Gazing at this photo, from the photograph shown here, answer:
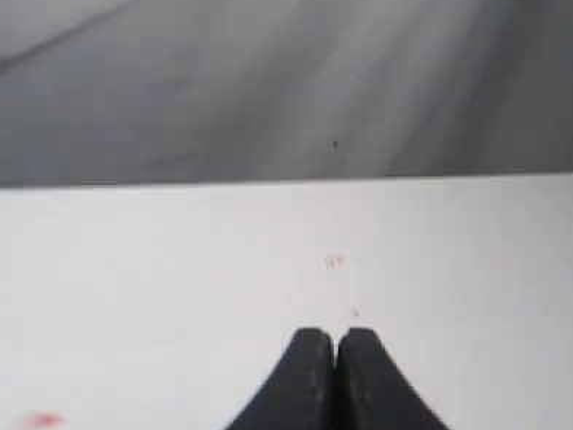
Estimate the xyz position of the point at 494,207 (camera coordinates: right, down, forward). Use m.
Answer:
(0.196, -0.007, 0.667)

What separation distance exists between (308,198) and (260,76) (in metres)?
0.34

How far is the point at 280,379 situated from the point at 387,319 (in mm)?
461

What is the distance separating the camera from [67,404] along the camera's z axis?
490mm

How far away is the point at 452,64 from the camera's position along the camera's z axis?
0.96 meters

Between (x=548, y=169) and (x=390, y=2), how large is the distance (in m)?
0.36

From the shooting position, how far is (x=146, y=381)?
1.652ft

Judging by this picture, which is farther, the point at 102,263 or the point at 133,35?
the point at 133,35

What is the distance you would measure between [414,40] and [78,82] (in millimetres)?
446

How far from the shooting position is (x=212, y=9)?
914mm

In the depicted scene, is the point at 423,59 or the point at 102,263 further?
the point at 423,59

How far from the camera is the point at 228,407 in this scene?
48.1cm

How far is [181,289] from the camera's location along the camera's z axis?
0.58 metres

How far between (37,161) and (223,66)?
11.61 inches

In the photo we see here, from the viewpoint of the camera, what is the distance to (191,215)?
674 mm

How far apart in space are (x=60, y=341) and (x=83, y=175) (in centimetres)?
53.3

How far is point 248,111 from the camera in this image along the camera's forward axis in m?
1.00

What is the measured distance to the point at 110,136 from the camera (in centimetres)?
100.5

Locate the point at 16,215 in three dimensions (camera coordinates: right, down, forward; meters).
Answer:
(-0.249, 0.000, 0.683)

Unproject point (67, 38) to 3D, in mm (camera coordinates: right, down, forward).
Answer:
(-274, -222, 924)

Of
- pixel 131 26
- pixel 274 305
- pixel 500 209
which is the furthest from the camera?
pixel 131 26

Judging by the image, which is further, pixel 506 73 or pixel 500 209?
pixel 506 73

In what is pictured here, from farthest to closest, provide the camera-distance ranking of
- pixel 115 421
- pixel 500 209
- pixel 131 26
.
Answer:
pixel 131 26 > pixel 500 209 > pixel 115 421
